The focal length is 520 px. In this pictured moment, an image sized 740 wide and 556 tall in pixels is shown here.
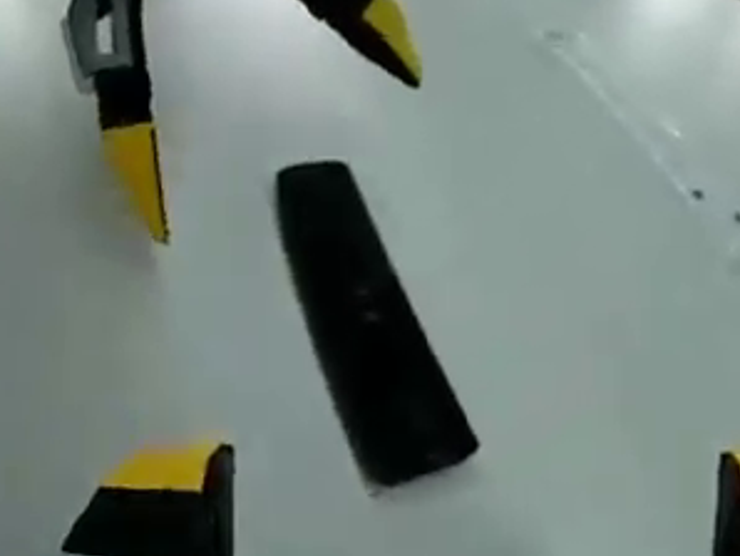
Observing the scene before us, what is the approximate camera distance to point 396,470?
170mm

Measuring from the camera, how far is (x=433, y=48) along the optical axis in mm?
355

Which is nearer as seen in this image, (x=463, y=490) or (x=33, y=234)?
(x=463, y=490)

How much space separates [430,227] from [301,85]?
13.2 cm

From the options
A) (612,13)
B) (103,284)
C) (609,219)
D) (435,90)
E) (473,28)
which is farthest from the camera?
(612,13)

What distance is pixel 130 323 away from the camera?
20.1 centimetres

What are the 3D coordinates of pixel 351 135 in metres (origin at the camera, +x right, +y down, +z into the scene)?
(-0.012, -0.079, 0.285)

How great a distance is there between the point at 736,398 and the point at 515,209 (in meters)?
0.150

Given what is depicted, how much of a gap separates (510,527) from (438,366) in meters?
0.067

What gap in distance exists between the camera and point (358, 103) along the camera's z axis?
11.92 inches

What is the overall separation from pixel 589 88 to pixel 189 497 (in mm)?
376

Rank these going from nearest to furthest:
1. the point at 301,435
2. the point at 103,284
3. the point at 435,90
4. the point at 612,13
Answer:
1. the point at 301,435
2. the point at 103,284
3. the point at 435,90
4. the point at 612,13

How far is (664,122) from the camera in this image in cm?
33.6

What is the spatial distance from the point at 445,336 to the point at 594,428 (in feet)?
0.237

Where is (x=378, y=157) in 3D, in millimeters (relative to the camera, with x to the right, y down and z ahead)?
(4, -64, 276)

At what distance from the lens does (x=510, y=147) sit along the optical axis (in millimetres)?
293

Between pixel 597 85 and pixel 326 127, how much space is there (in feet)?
0.719

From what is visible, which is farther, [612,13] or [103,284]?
[612,13]

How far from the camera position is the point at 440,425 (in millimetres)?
178

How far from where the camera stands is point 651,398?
20.1cm

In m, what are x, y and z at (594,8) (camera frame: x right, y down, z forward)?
(0.229, -0.280, 0.458)

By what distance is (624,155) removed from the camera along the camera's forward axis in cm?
30.5

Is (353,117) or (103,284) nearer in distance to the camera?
(103,284)
